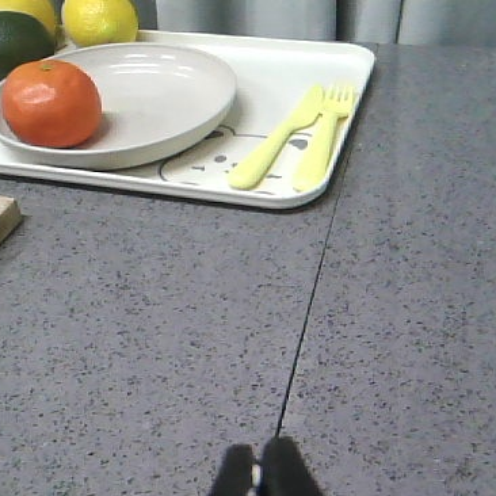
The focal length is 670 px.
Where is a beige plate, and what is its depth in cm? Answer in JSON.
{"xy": [152, 90], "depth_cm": 59.5}
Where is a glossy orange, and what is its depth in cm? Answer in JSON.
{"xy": [50, 103], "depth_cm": 47.7}
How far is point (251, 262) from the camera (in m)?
0.410
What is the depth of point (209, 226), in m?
0.440
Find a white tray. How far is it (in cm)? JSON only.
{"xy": [328, 81], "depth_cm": 58.9}
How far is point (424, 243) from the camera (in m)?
0.417
